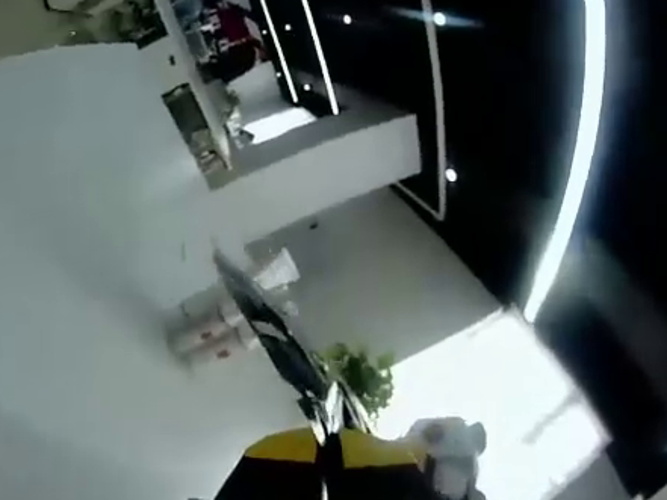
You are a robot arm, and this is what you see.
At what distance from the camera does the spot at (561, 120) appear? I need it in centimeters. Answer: 179.6
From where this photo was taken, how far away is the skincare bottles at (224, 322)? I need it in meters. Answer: 0.359
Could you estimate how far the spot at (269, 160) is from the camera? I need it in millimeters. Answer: 2723
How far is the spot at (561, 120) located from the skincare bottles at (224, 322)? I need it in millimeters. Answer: 2563
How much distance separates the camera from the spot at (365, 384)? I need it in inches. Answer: 46.1
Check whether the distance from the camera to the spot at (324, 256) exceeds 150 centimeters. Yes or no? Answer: yes
